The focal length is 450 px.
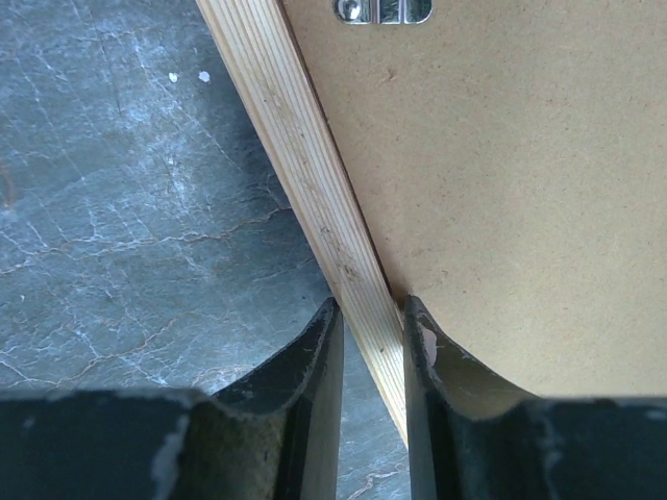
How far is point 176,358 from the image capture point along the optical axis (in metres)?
0.159

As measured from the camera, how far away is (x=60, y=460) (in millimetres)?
33

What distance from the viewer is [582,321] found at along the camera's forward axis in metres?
0.172

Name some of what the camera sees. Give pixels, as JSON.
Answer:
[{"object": "metal turn clip", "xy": [383, 10]}]

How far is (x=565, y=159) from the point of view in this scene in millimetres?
139

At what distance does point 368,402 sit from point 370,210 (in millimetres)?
63

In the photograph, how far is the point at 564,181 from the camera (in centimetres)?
14.3

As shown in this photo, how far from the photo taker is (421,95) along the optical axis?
126 mm

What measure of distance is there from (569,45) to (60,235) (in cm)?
15.4

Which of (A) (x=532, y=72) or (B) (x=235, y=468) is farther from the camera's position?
(A) (x=532, y=72)

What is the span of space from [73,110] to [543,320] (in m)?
0.167

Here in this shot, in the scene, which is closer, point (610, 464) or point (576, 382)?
point (610, 464)

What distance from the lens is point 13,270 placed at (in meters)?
0.136

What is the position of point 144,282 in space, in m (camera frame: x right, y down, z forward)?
(-0.057, 0.010, 0.144)

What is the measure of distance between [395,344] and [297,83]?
0.225 ft

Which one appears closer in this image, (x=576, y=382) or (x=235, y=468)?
(x=235, y=468)

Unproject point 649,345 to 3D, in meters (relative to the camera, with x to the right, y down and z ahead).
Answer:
(0.138, 0.042, 0.182)

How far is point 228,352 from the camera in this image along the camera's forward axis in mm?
161
